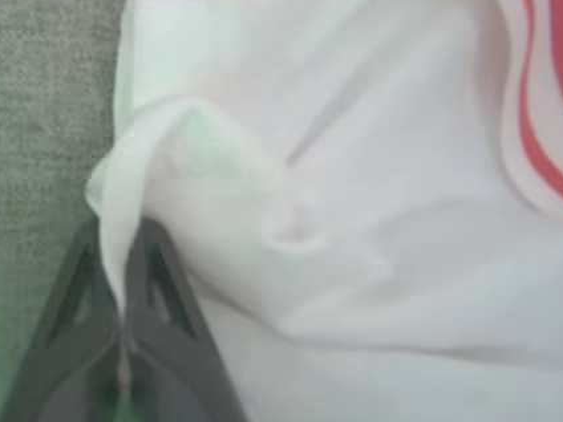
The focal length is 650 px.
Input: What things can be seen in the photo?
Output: A wrinkled white cloth, a red-and-white item at the right, a dark gripper and a grey-green textured surface.
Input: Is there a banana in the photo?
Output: No, there is no banana in the photo.
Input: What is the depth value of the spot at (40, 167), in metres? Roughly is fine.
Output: About 0.09 metres
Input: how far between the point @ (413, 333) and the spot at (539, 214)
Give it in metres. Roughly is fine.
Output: About 0.03 metres
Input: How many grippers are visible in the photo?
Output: One
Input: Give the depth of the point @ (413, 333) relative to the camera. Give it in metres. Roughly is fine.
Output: About 0.11 metres
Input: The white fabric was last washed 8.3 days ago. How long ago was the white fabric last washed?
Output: 8.3 days ago
